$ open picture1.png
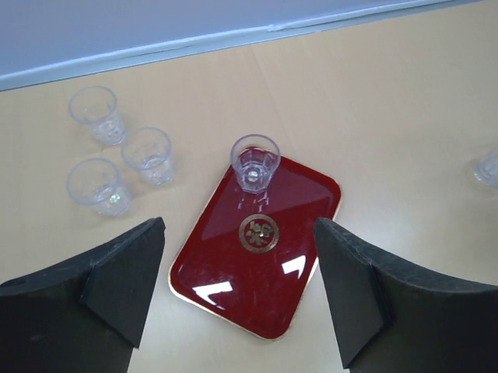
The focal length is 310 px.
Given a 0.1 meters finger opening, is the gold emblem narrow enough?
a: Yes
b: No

a

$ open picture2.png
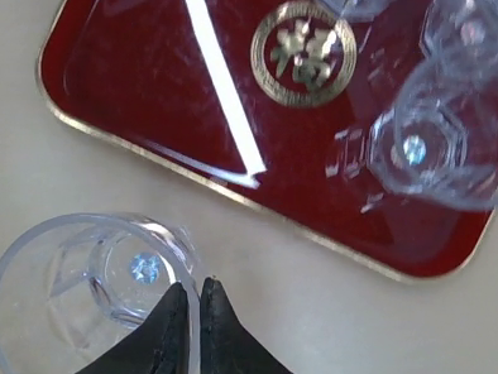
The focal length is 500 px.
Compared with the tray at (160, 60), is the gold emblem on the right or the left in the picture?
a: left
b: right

b

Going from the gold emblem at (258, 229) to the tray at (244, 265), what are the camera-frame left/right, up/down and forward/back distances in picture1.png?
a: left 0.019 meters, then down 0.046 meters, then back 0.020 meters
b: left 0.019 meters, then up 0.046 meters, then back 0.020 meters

a

